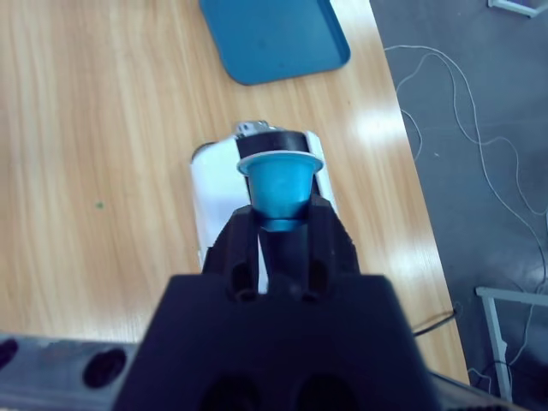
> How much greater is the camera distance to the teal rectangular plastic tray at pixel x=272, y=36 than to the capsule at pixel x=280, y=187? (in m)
about 0.332 m
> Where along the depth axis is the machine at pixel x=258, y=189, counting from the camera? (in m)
about 0.093 m
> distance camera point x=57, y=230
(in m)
about 0.296 m
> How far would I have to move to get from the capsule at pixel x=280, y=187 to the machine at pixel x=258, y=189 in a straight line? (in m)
about 0.009 m
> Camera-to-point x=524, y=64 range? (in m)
about 2.068 m
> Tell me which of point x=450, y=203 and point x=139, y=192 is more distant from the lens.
point x=450, y=203
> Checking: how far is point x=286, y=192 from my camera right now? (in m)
about 0.091 m
